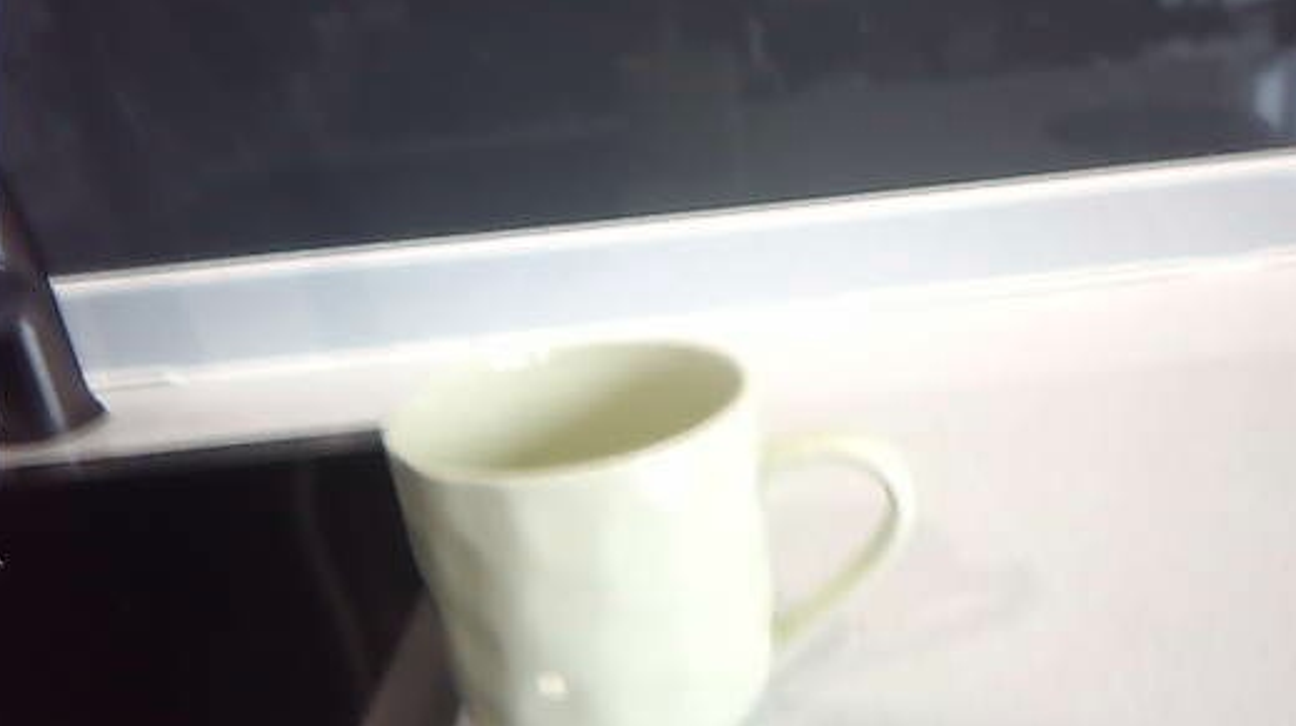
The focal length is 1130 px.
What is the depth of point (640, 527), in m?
0.255
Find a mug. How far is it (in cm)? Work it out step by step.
Location: (603, 557)
Opposite edges: (438, 608), (903, 475)
Span in pixels = √((903 - 438)² + (608 - 475)²) = 484 px
True span ≈ 11.9 cm
Distance = focal length · true span / span in pixels = 1130 · 11.9 / 484 = 27.8 cm
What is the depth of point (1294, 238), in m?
0.618
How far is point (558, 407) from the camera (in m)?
0.315
